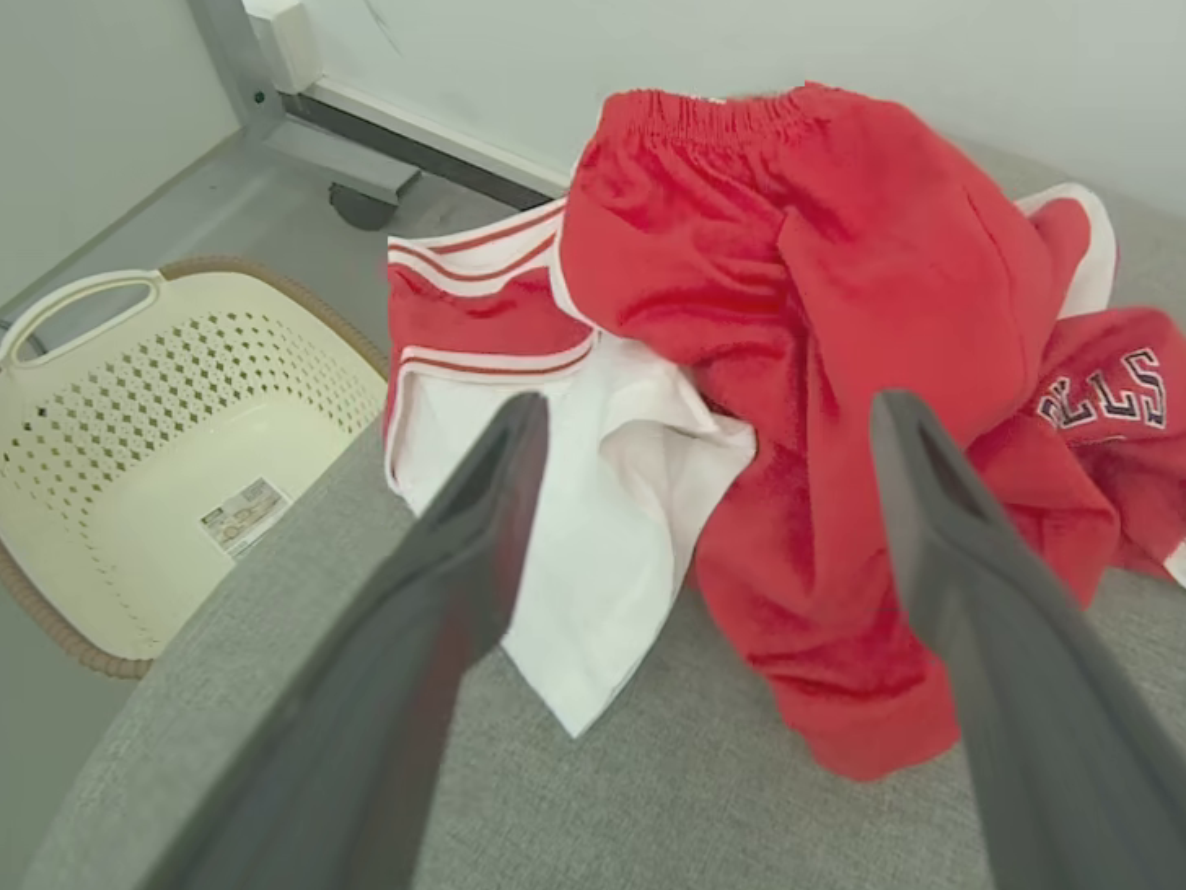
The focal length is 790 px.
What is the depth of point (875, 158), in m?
0.236
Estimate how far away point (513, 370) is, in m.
0.260
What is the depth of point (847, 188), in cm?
23.8
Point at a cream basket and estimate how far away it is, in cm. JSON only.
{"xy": [197, 367], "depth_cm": 63.5}
